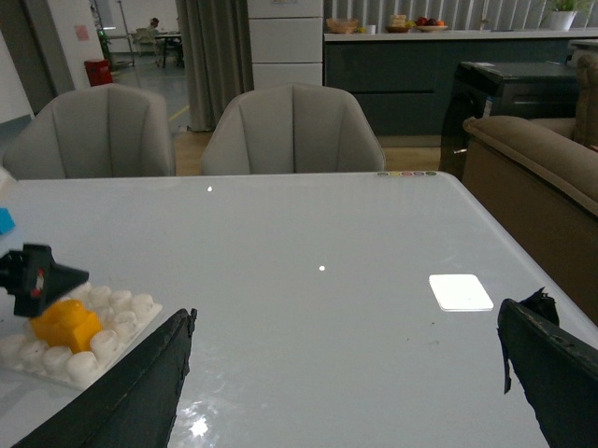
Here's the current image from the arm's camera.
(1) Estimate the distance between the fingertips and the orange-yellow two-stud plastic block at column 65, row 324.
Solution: 37.7 centimetres
